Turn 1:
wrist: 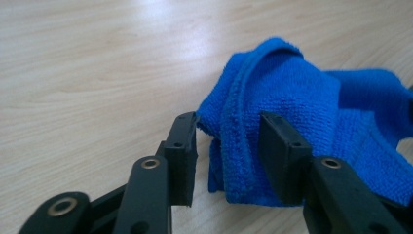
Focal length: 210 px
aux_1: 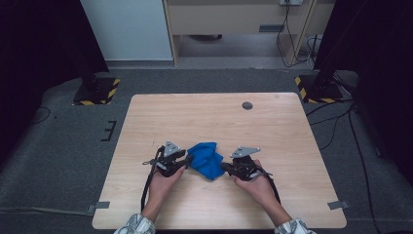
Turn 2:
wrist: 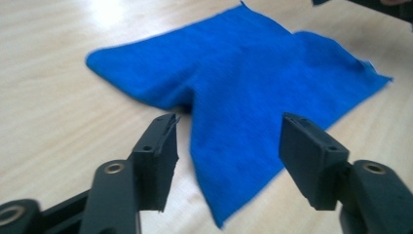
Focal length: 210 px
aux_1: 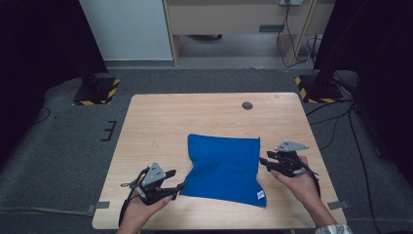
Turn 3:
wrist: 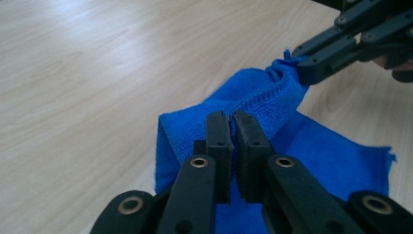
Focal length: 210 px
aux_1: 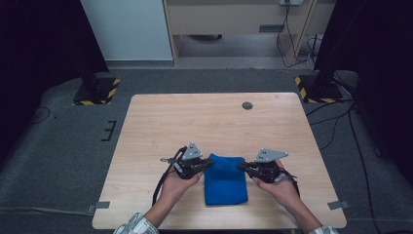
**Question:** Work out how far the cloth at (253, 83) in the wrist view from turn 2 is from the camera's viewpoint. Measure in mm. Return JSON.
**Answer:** {"value_mm": 254}

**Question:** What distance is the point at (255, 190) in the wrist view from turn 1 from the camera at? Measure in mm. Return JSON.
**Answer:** {"value_mm": 94}

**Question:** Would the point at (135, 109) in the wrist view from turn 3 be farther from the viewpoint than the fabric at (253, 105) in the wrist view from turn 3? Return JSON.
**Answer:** {"value": true}

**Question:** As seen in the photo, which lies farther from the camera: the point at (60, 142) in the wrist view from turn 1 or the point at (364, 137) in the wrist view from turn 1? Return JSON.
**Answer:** {"value": "point at (60, 142) in the wrist view from turn 1"}

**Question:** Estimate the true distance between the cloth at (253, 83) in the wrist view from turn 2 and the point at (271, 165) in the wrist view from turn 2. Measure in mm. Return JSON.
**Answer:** {"value_mm": 103}

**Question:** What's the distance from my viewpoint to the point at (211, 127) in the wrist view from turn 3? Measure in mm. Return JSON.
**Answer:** {"value_mm": 93}

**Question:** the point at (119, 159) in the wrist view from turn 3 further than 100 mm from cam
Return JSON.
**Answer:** {"value": true}

